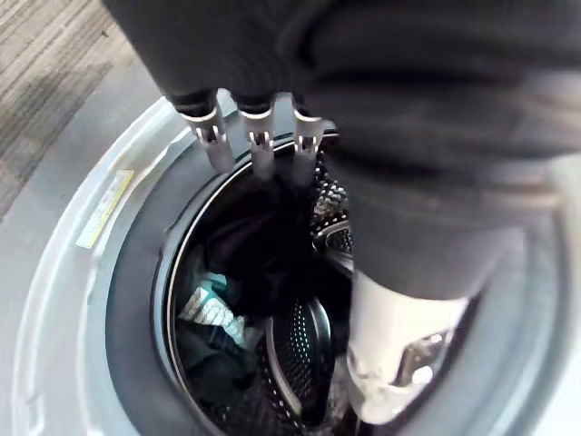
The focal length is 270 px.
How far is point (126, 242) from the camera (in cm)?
24.8
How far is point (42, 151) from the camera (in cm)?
41.6
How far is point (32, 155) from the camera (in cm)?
41.7
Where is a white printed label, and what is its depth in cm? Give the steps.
Position in the image: (93, 227)
Edges: (82, 247), (126, 170)
Size in the image = sqrt((126 - 82)^2 + (247 - 170)^2) = 89 px
Physical size ≈ 8.1 cm
Depth = focal length * physical size / size in the image = 270 * 8.1 / 89 = 24.6 cm
